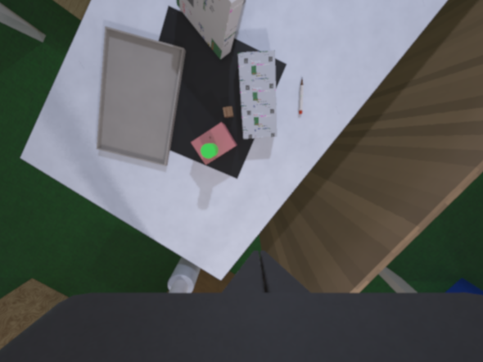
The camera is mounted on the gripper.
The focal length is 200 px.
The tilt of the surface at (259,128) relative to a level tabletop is 0°.
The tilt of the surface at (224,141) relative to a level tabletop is 0°.
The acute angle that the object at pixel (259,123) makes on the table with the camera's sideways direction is 86°.
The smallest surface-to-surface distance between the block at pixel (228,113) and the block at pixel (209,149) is 19 millimetres.
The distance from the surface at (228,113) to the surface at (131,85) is 283 millimetres.
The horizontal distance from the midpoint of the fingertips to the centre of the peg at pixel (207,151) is 111 millimetres.
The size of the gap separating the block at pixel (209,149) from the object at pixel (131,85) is 77 millimetres.
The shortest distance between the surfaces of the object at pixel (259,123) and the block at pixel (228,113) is 25 millimetres.
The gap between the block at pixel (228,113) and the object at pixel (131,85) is 132 millimetres.
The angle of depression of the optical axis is 78°.
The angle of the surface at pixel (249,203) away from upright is 90°.
